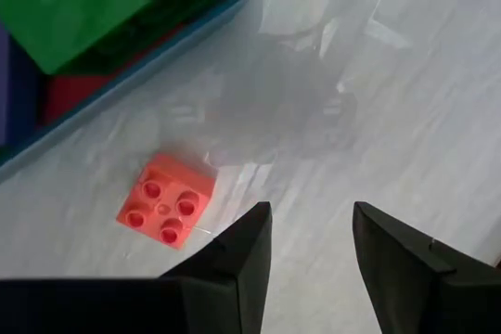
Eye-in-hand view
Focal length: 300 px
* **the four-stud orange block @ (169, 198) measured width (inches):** 1.3
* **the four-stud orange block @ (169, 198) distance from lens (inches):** 5.5
